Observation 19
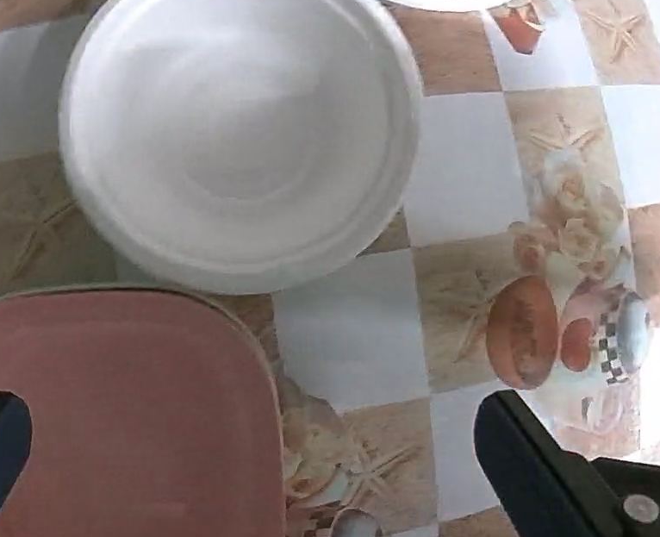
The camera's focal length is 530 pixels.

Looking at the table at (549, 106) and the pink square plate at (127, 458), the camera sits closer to the pink square plate.
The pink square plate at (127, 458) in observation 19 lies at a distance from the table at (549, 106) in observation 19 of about 10.2 inches.
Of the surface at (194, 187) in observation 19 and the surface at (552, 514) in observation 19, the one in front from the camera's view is the surface at (552, 514) in observation 19.
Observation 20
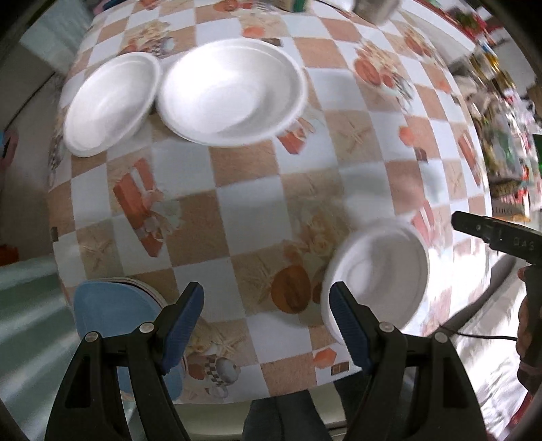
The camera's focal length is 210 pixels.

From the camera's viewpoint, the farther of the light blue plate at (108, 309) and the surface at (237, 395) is the surface at (237, 395).
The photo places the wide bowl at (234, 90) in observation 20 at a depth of 8.0 inches.
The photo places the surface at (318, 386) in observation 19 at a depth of 9.0 inches.
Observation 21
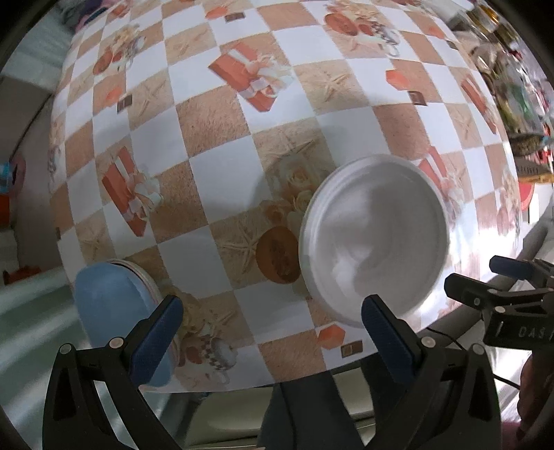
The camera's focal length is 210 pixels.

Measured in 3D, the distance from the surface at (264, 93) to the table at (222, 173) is 3.7 inches.
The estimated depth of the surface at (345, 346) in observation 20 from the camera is 8.5 inches.
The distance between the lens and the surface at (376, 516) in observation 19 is 9.2 inches.
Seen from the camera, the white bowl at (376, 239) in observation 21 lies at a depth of 7.4 inches.
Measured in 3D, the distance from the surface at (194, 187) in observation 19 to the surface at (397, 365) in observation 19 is 4.7 inches.
